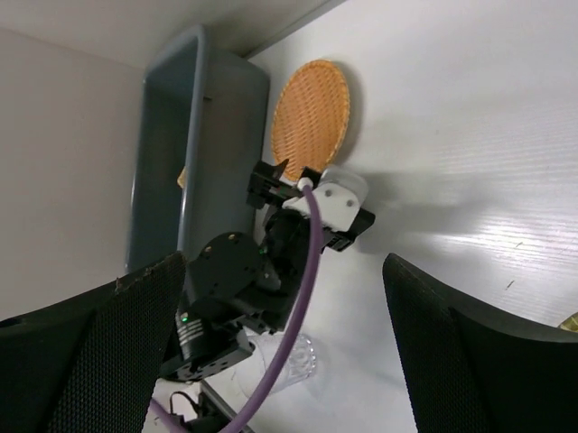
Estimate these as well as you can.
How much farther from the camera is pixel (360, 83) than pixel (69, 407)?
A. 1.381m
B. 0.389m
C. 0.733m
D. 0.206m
B. 0.389m

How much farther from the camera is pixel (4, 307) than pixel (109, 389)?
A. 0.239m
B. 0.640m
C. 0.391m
B. 0.640m

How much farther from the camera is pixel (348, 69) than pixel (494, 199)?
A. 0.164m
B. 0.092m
A. 0.164m

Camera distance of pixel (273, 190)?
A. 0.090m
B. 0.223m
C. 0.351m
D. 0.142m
C. 0.351m

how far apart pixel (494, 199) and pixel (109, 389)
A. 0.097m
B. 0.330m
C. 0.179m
B. 0.330m

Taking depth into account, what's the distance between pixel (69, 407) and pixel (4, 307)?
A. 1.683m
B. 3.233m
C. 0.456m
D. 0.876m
D. 0.876m

